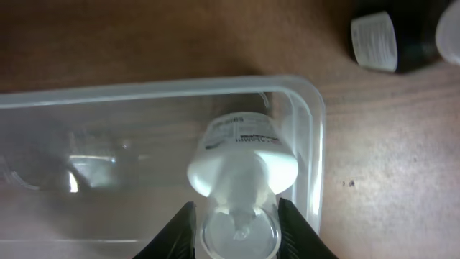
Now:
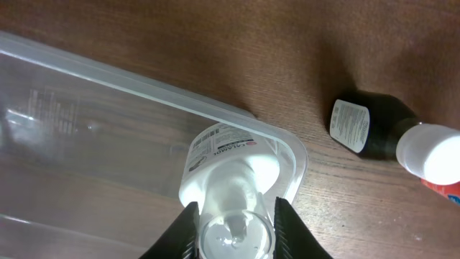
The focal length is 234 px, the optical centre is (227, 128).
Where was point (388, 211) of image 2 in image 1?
out of view
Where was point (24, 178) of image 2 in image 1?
[94, 205]
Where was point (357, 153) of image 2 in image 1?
[394, 72]
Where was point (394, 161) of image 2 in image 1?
[442, 61]
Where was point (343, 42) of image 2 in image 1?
out of view
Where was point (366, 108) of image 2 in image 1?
[385, 13]
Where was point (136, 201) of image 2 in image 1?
[190, 198]
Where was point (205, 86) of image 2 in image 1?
[207, 67]
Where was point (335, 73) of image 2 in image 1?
out of view
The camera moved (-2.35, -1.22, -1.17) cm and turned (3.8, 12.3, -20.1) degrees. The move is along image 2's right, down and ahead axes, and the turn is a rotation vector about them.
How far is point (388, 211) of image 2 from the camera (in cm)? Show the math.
In image 1: out of view, so can't triangulate
Depth by eye ≈ 26.1 cm
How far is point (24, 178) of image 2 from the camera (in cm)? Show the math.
In image 1: (94, 205)
Lens distortion: small
With the camera's turn undone = (94, 205) rotated by (-3.8, -12.3, 20.1) degrees = (-13, 167)
Shift in x = -13 - 24 = -37 px
Pixels from centre = -13 - 227 = -240 px
Depth = (focal length · move right - pixels from centre · move ahead) / shift = (234 · (-2.35) - (-240) · (-1.17)) / (-37) = (-549.9 - 280.8) / (-37) = -830.7 / (-37) = 22.5 cm
